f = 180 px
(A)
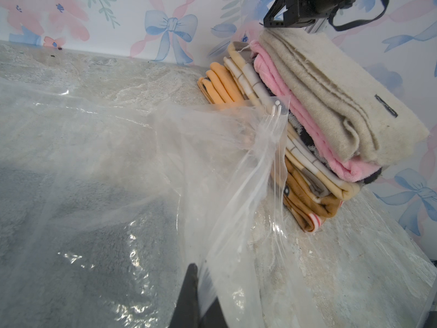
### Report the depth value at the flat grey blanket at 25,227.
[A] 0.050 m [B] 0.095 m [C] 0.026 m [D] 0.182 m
D

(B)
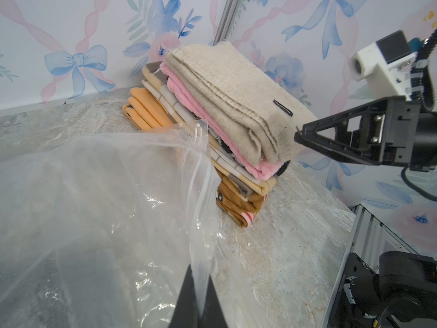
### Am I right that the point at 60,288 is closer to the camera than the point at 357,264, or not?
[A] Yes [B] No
A

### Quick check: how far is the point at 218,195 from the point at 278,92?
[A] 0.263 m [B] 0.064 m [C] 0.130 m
A

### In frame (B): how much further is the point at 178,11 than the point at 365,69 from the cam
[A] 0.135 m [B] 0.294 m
B

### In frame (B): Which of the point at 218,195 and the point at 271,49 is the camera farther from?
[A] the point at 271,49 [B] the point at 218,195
A

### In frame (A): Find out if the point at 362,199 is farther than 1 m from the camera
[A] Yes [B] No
B

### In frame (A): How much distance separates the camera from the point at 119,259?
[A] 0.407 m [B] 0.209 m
B

